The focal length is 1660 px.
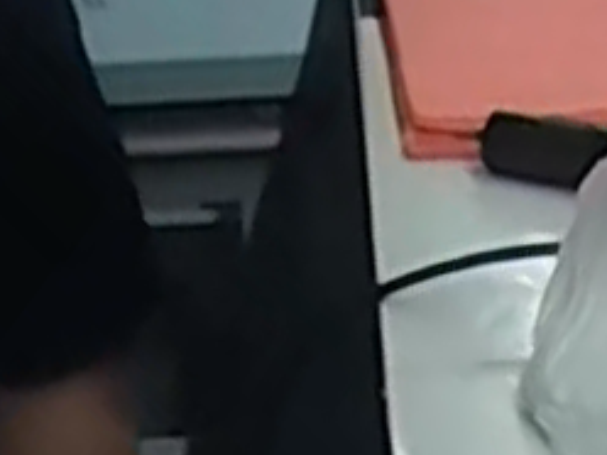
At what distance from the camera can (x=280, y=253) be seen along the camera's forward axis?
1604mm

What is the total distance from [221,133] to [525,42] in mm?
479

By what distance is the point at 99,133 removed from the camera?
1390mm

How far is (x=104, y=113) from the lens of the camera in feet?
4.502

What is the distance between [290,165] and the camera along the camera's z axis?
1.548m

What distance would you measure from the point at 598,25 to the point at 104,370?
526mm

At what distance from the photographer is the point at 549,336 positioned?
1.602ft

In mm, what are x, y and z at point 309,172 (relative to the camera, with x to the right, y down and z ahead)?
(6, -52, 1554)

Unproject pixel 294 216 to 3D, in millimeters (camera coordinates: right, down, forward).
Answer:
(-8, -11, 1585)

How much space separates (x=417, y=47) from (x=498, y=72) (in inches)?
2.64

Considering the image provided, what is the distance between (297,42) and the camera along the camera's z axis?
4.897 feet

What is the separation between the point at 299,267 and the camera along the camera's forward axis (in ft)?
5.302

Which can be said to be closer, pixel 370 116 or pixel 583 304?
pixel 583 304

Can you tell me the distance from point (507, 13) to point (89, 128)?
0.433 metres

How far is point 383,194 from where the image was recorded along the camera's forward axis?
35.96 inches

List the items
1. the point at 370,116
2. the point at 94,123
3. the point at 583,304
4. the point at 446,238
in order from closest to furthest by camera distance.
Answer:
the point at 583,304 → the point at 446,238 → the point at 370,116 → the point at 94,123

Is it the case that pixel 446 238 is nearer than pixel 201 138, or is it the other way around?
pixel 446 238

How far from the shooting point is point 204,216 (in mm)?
1539

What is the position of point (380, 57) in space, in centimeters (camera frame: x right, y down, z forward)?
(5.0, -11.0, 107.3)

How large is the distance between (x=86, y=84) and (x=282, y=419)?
0.470 metres

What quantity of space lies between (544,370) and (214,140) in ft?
3.309

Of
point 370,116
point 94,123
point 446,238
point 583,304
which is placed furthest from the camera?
point 94,123
